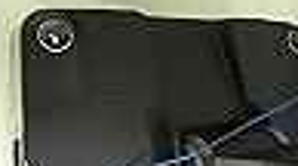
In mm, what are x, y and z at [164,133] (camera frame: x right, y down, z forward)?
(26, 84, 460)

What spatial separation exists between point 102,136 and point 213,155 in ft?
0.570

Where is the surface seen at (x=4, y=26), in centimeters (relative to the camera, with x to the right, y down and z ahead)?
(-35.6, -14.1, 70.5)

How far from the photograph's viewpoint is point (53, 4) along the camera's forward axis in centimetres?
75.3

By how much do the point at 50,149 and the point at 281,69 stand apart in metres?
0.499

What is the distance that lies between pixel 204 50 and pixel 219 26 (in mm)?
74

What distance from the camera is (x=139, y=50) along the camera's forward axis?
50.2cm

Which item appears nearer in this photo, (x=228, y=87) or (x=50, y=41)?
(x=50, y=41)

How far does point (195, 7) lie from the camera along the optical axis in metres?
0.915

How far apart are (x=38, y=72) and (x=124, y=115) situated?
151 millimetres

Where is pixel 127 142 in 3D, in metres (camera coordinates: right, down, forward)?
(-0.034, 0.096, 0.451)

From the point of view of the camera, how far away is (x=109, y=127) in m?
0.453

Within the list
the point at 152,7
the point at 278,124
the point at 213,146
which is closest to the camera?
the point at 213,146

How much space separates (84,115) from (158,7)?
1.717 ft

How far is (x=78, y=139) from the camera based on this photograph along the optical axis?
1.440 ft

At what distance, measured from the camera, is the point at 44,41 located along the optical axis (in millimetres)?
452

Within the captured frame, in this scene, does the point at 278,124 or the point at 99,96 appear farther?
the point at 278,124

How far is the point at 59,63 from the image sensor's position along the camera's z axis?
45.9 cm

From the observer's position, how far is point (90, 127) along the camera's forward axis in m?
0.448

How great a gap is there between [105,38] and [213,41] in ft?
0.845

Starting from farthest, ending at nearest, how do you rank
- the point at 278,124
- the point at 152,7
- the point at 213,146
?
the point at 152,7 > the point at 278,124 > the point at 213,146

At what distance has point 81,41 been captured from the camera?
476mm
